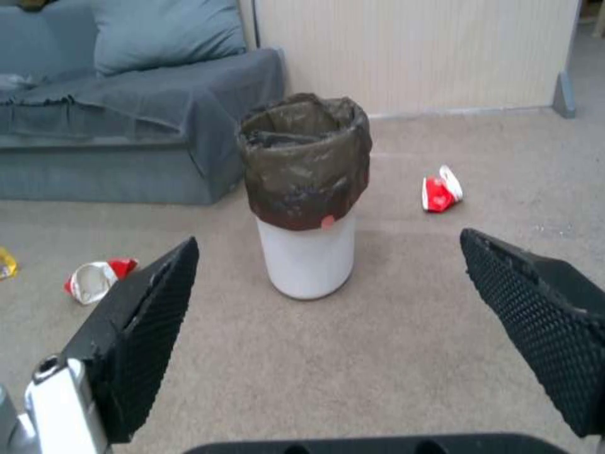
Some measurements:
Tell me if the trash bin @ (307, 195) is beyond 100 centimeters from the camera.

no

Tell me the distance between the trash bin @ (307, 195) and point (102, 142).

It comes to 94.0 centimeters.

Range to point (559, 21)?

Roughly 132.1 centimeters from the viewpoint.

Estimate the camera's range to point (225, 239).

I'd estimate 92.4 centimeters.

